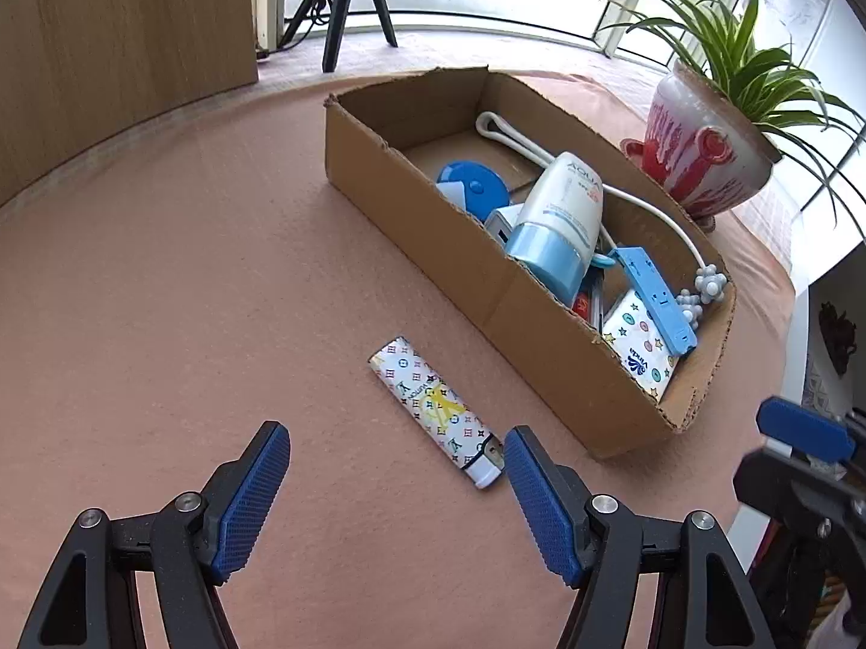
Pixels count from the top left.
Please estimate how far the pink cloth at (125, 309) lies from the cardboard box at (426, 207). Answer in mm. Answer in JSON.
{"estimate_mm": 173}
Not the length, the width: how wide is the lighter? Answer in mm. Answer in JSON.
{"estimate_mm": 22}
How far back from the lens is the lighter? Answer in mm. Answer in JSON.
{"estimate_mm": 156}
distance camera the pink cloth
Answer in mm. Answer in JSON.
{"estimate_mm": 168}
